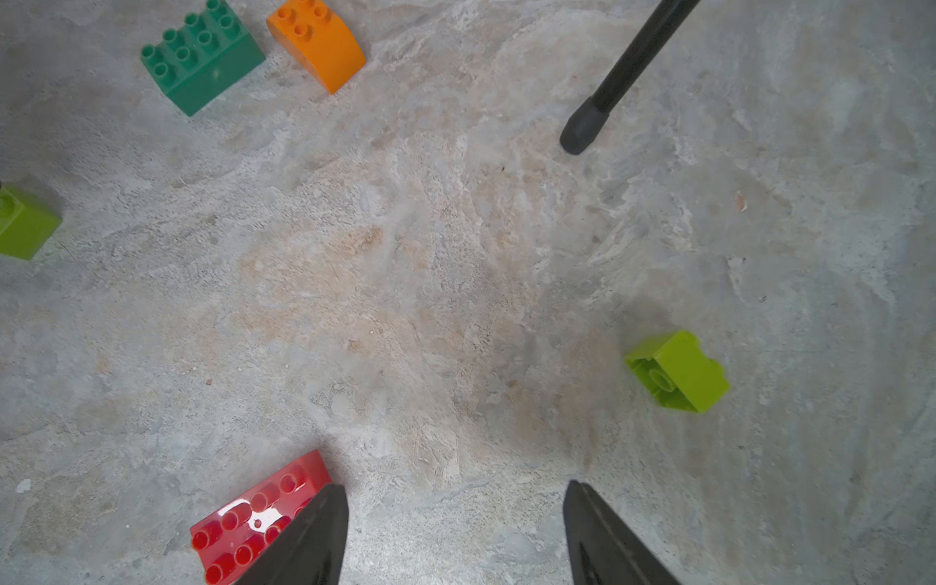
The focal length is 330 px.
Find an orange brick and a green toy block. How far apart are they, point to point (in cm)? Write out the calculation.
Orange brick: at (310, 31), depth ~ 20.4 cm
Green toy block: at (203, 55), depth ~ 20.6 cm
Difference in the image plane ~ 6.9 cm
Depth difference = 20.6 - 20.4 = 0.2 cm
Distance = sqrt(difference in the image plane**2 + depth difference**2) = sqrt(6.9**2 + 0.2**2) = 6.9 cm
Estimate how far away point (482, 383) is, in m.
0.19
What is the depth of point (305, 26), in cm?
20.2
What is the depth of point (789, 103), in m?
0.20
